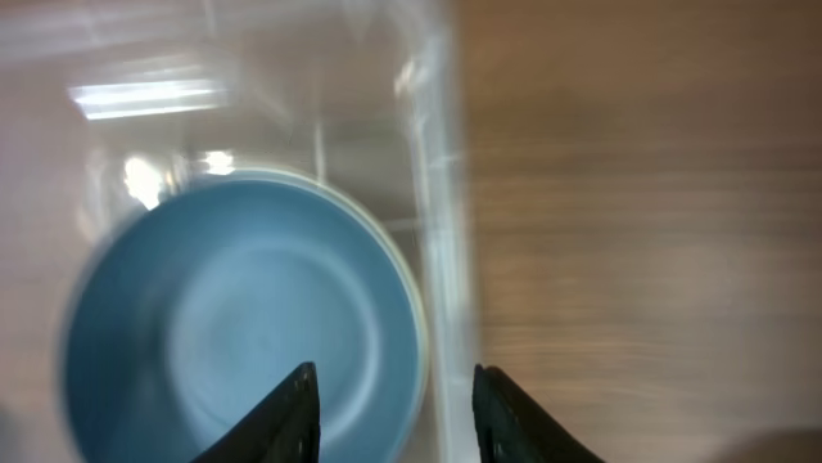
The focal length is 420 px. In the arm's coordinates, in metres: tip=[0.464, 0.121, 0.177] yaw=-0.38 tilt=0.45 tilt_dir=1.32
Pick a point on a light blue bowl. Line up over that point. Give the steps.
Light blue bowl: at (252, 282)
Spot straight below the gripper: (426, 287)
Offset right in the image ≈ -0.110 m
Offset up in the image ≈ 0.003 m
Image right, in the arm's axes = (cos(yaw), sin(yaw)) = (cos(-0.38), sin(-0.38)) = (0.929, -0.371)
Image up, in the arm's axes = (-sin(yaw), cos(yaw)) = (0.371, 0.929)
Move = offset right × image right + offset up × image up = -0.110 × (0.929, -0.371) + 0.003 × (0.371, 0.929) = (-0.101, 0.044) m
Target = tip + move = (0.464, 0.121) + (-0.101, 0.044) = (0.363, 0.165) m
Distance to move = √((-0.101)² + 0.044²) = 0.110 m
Already lined up (within 0.02 m)? 0.110 ≥ 0.02, so no
